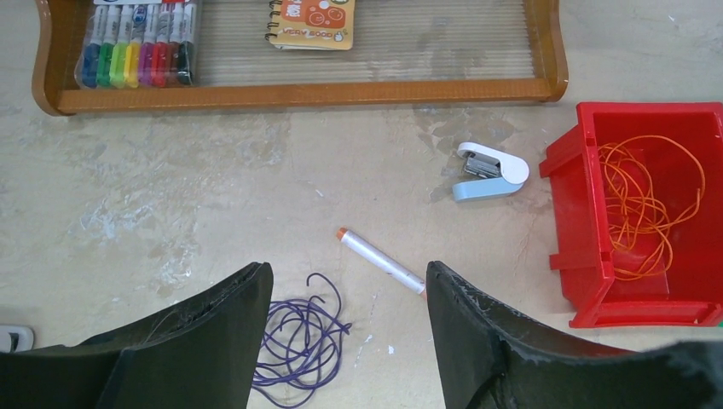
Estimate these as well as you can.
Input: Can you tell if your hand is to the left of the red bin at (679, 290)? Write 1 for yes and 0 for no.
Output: 1
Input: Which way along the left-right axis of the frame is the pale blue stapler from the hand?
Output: Right.
